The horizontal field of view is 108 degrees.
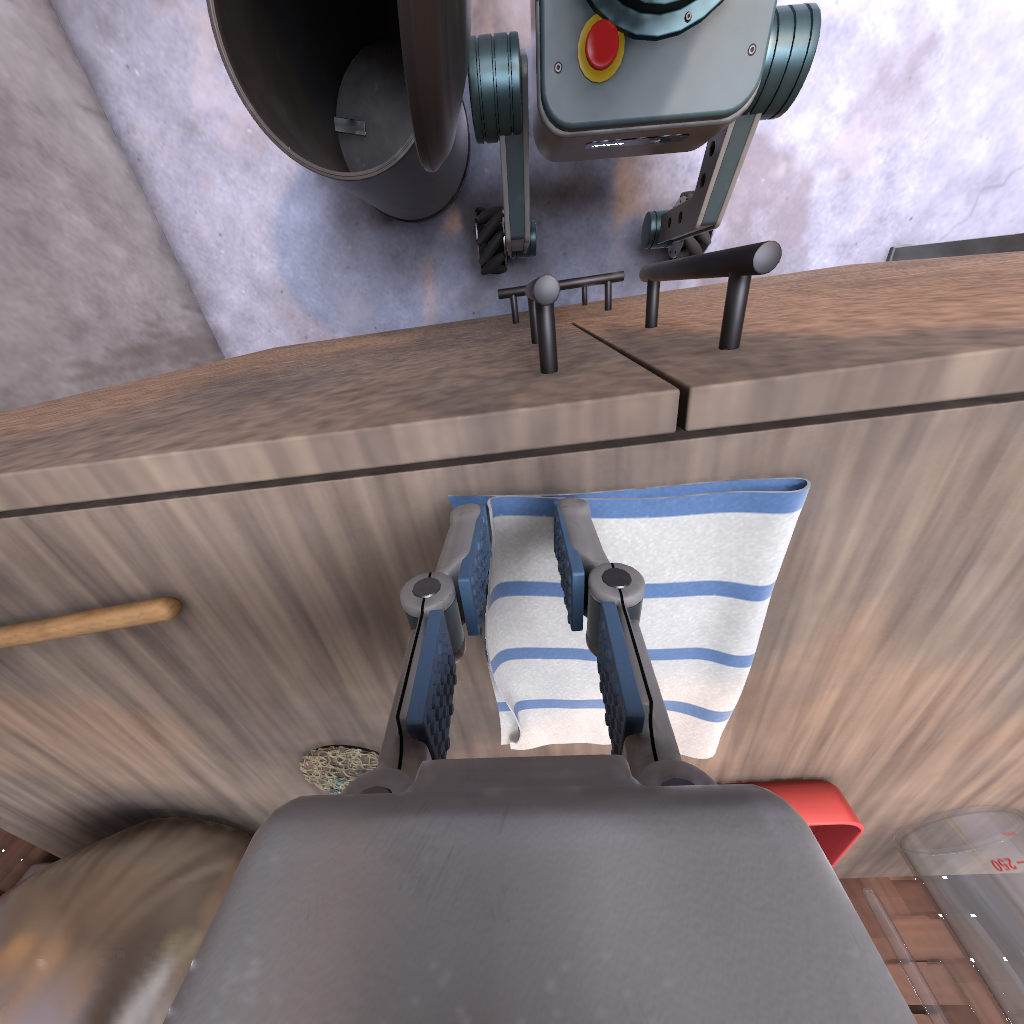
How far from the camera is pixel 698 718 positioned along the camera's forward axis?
0.234 metres

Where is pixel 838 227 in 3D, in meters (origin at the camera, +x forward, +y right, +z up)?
(0.764, 0.675, 0.588)

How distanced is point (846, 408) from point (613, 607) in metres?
0.133

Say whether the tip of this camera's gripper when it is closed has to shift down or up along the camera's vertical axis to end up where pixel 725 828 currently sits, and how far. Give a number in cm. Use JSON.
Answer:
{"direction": "down", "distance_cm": 2.3}

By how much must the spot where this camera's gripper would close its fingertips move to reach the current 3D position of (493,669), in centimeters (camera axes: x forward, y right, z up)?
(7.4, -1.4, -7.5)

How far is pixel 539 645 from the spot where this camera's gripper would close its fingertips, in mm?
97

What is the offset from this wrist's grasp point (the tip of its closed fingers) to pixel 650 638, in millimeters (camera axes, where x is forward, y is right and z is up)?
(70, 74, -57)

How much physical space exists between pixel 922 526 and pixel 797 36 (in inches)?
23.39

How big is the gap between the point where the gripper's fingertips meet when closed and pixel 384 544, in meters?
0.076

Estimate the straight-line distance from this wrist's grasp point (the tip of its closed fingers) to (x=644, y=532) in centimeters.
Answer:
6.7

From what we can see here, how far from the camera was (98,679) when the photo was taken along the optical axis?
232mm

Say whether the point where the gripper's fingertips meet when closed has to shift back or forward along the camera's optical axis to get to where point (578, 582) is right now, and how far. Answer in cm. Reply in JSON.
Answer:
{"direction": "back", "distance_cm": 3.0}

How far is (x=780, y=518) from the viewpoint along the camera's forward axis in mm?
156

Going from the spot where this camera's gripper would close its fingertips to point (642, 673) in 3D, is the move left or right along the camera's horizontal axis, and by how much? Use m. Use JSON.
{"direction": "right", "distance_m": 0.023}

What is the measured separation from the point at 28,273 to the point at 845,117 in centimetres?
139.4

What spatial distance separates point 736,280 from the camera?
0.174 m

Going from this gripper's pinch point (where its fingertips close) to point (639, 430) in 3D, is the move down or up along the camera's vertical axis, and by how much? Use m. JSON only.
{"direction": "up", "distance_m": 0.047}

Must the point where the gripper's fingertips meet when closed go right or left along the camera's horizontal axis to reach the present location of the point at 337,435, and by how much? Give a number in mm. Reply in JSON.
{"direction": "left", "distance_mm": 75}

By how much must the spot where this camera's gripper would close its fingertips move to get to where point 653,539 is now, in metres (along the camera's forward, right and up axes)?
(0.036, 0.062, 0.001)

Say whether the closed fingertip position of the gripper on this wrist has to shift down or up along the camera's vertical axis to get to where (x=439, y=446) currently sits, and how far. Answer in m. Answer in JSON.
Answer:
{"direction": "up", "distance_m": 0.041}
